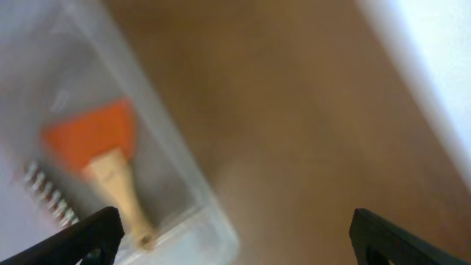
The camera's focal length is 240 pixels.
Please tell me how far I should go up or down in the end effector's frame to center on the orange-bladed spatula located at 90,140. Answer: down: 5.0 cm
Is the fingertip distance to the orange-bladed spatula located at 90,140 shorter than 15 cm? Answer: no
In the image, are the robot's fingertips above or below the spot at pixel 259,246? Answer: above
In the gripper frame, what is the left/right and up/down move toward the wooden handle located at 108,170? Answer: left: 14.7 cm and down: 8.6 cm
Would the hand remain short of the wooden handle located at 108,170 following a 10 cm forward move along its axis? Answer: yes
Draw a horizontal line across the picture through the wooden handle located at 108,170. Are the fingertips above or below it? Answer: below
